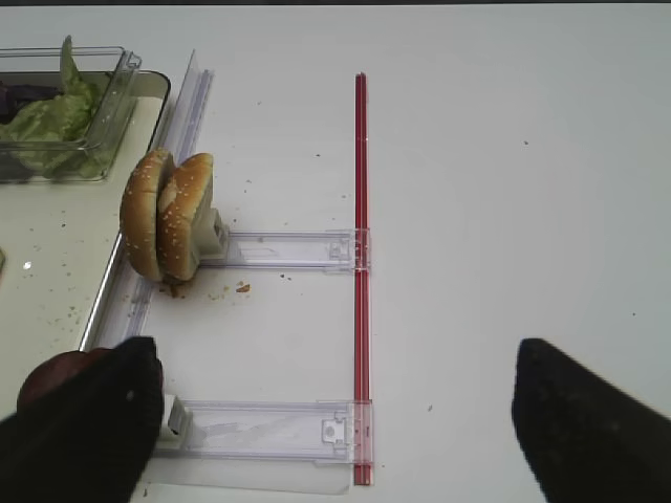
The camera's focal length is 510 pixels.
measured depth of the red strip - 359 mm
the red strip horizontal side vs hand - Right
